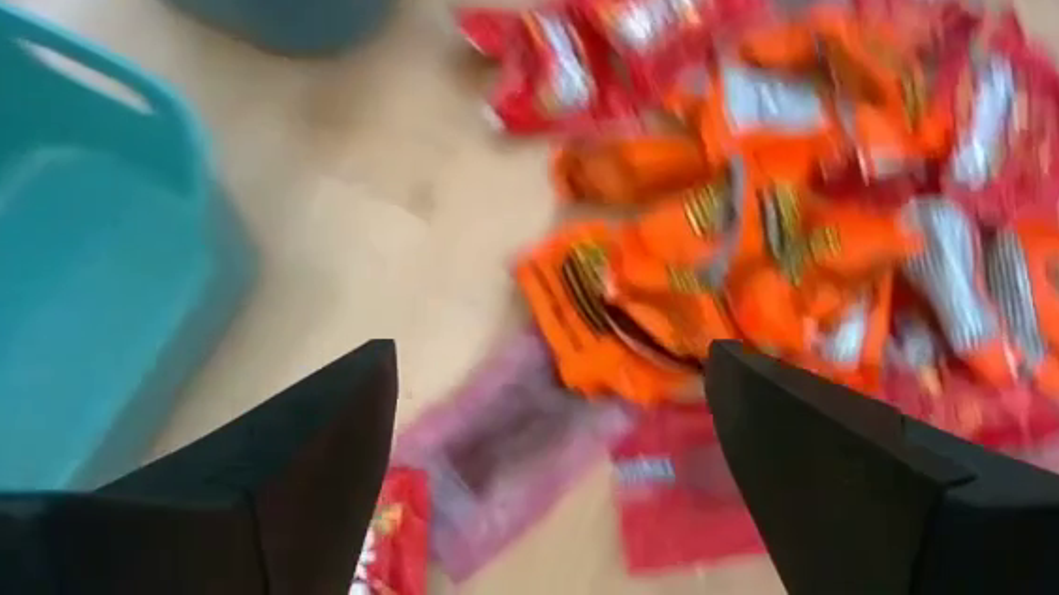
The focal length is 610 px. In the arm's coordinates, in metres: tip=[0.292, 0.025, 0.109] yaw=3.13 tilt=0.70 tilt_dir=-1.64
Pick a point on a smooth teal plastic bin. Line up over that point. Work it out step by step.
Smooth teal plastic bin: pixel (78, 262)
Spot straight below the gripper: (522, 429)
Gap right in the image ≈ -0.176 m
Gap up in the image ≈ 0.063 m
Image right, in the arm's axes = (cos(yaw), sin(yaw)) = (cos(3.13), sin(3.13)) = (-1.000, 0.012)
Image up, in the arm's axes = (-sin(yaw), cos(yaw)) = (-0.012, -1.000)
Move = gap right × image right + gap up × image up = -0.176 × (-1.000, 0.012) + 0.063 × (-0.012, -1.000) = (0.175, -0.065) m
Goal = tip + move = (0.292, 0.025) + (0.175, -0.065) = (0.467, -0.040) m
Distance to move = √(0.175² + (-0.065)²) = 0.187 m
Already lined up (within 0.02 m)? 0.187 ≥ 0.02, so no
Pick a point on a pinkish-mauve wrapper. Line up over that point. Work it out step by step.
Pinkish-mauve wrapper: pixel (488, 509)
Spot straight below the gripper: (522, 429)
Gap right in the image ≈ -0.012 m
Gap up in the image ≈ -0.027 m
Image right, in the arm's axes = (cos(yaw), sin(yaw)) = (cos(3.13), sin(3.13)) = (-1.000, 0.012)
Image up, in the arm's axes = (-sin(yaw), cos(yaw)) = (-0.012, -1.000)
Move = gap right × image right + gap up × image up = -0.012 × (-1.000, 0.012) + (-0.027) × (-0.012, -1.000) = (0.012, 0.027) m
Goal = tip + move = (0.292, 0.025) + (0.012, 0.027) = (0.304, 0.052) m
Distance to move = √(0.012² + 0.027²) = 0.030 m
Already lined up (within 0.02 m)? 0.030 ≥ 0.02, so no
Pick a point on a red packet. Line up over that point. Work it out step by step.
Red packet: pixel (687, 528)
Spot straight below the gripper: (522, 429)
Gap right in the image ≈ 0.056 m
Gap up in the image ≈ -0.033 m
Image right, in the arm's axes = (cos(yaw), sin(yaw)) = (cos(3.13), sin(3.13)) = (-1.000, 0.012)
Image up, in the arm's axes = (-sin(yaw), cos(yaw)) = (-0.012, -1.000)
Move = gap right × image right + gap up × image up = 0.056 × (-1.000, 0.012) + (-0.033) × (-0.012, -1.000) = (-0.056, 0.034) m
Goal = tip + move = (0.292, 0.025) + (-0.056, 0.034) = (0.236, 0.059) m
Distance to move = √((-0.056)² + 0.034²) = 0.066 m
Already lined up (within 0.02 m)? 0.066 ≥ 0.02, so no
